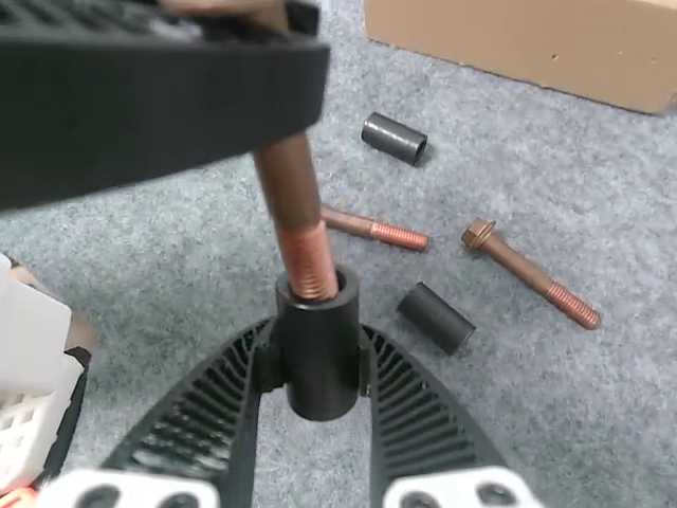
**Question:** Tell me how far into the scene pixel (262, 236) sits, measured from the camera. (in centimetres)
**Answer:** The depth of pixel (262, 236) is 25.9 cm.

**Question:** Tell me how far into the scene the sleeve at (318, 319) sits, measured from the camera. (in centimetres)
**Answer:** The depth of the sleeve at (318, 319) is 10.6 cm.

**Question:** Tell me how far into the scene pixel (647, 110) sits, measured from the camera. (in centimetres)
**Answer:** The depth of pixel (647, 110) is 27.6 cm.

